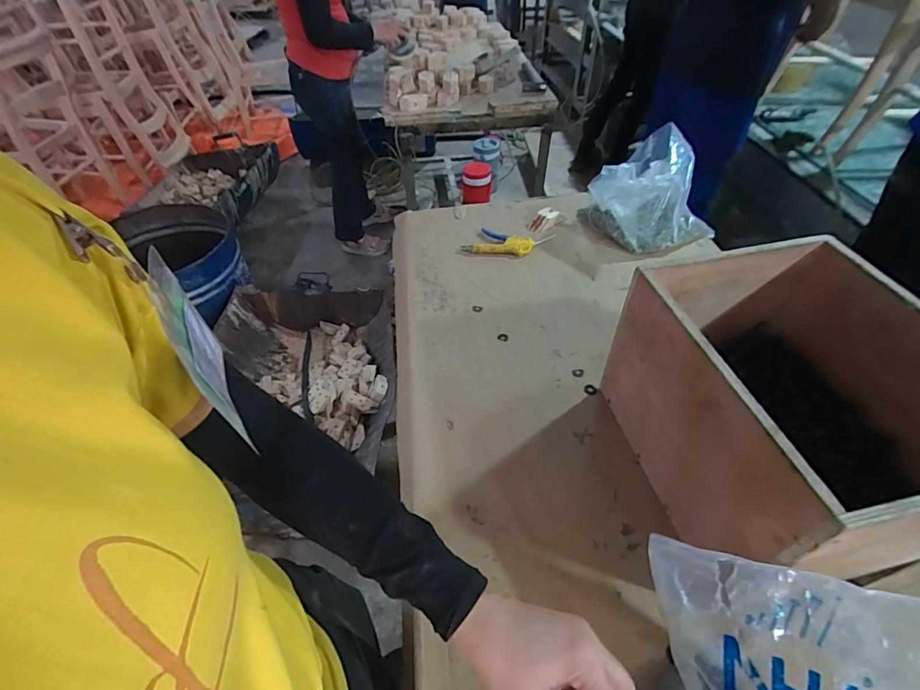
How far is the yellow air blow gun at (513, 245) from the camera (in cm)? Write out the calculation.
Edges: (461, 246), (542, 243)
Real span ≈ 17.2 cm
Span in pixels = √((542 − 461)² + (246 − 243)²) = 81 px
Focal length ≈ 450 px
Distance = focal length × real span / span in pixels = 450 × 17.2 / 81 = 95.6 cm
